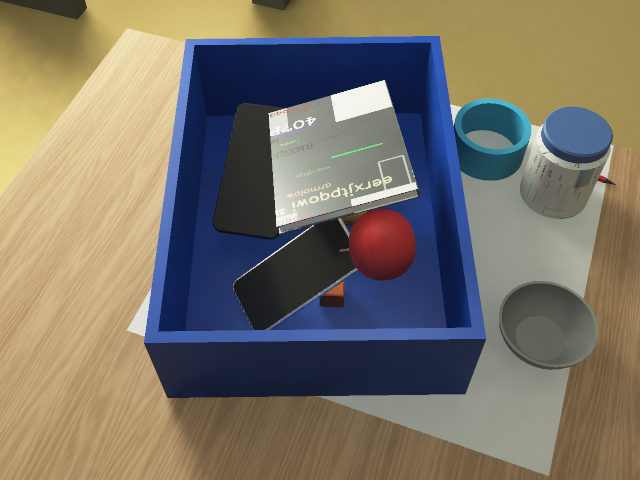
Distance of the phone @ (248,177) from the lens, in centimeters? ~85.0 centimetres.
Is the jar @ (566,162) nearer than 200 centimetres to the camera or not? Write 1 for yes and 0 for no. 1
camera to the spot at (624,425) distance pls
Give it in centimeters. ~73.6 centimetres.
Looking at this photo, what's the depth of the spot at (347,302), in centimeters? ~81.4 centimetres.
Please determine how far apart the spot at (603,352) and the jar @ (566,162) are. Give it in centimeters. ~20.4 centimetres.
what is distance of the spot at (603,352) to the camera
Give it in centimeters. ~78.2 centimetres.
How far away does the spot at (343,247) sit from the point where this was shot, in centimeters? ~76.4 centimetres.
